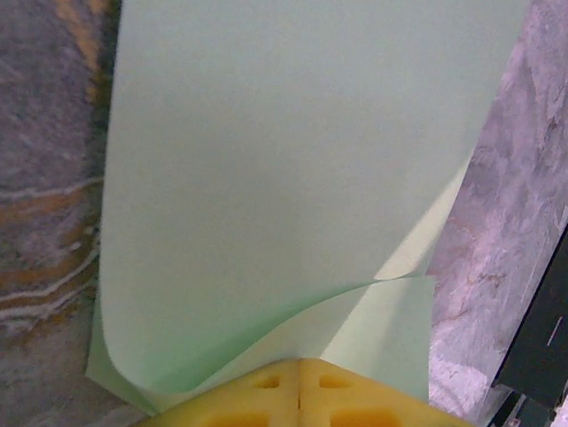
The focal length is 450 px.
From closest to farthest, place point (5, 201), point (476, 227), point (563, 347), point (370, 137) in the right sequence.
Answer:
point (5, 201) < point (370, 137) < point (476, 227) < point (563, 347)

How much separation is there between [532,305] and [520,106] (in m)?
0.231

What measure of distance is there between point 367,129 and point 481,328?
0.184m

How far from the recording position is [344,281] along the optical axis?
0.316 ft

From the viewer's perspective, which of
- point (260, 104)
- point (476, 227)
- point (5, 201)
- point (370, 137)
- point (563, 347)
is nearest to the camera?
point (5, 201)

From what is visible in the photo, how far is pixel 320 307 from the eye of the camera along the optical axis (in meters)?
0.092

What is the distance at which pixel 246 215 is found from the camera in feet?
0.227

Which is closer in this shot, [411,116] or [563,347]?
[411,116]

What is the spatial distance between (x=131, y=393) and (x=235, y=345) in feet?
0.064

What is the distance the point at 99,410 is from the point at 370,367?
7.3 centimetres

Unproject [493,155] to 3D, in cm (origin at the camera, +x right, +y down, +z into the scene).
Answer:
(6.9, -1.9, 14.8)

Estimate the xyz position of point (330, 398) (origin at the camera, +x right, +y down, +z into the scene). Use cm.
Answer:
(0.8, 3.0, 7.2)

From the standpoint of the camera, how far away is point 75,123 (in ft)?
0.147

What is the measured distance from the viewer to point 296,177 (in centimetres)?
7.4

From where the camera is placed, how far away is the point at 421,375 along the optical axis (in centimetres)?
13.5

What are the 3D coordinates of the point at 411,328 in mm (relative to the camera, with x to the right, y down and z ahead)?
(35, 32, 124)

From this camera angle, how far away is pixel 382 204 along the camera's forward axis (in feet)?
0.316

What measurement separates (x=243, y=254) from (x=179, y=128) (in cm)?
2.4

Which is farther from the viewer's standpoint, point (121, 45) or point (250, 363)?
point (250, 363)

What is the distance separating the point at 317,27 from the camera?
2.62 inches

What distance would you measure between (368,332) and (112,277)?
0.235ft

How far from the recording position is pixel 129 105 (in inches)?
1.94

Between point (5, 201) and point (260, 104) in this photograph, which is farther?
point (260, 104)
